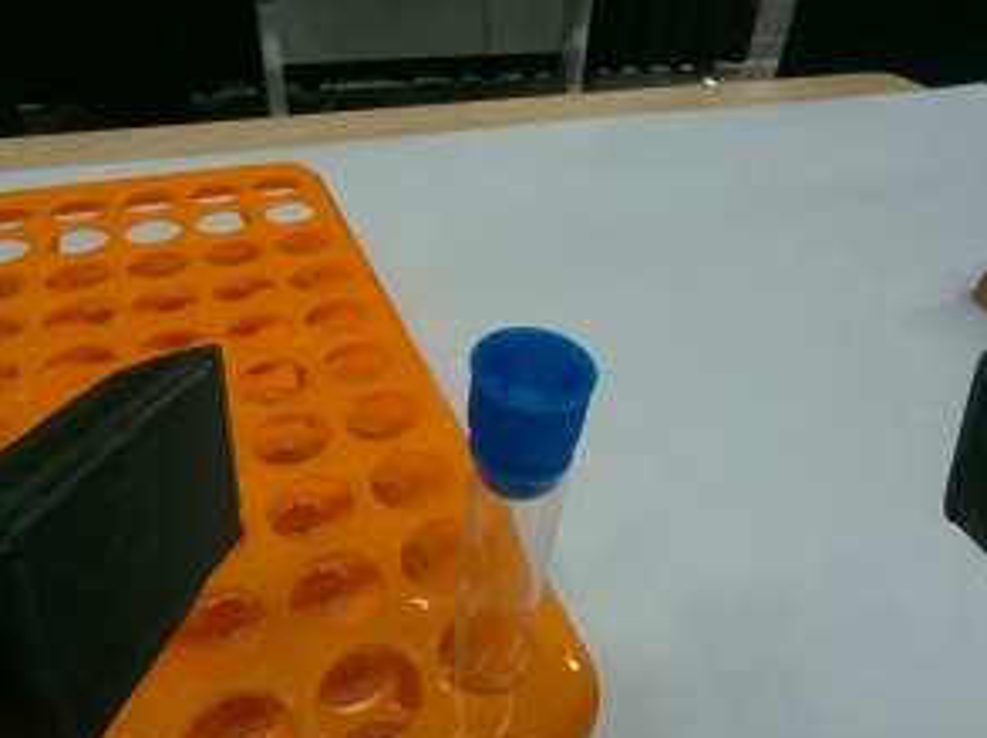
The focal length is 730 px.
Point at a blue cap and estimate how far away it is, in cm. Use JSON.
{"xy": [533, 372], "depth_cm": 9.5}
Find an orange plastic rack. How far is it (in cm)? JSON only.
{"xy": [92, 274], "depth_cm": 22.2}
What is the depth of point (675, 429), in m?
0.259
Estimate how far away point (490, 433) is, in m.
0.091
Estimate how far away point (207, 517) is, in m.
0.078
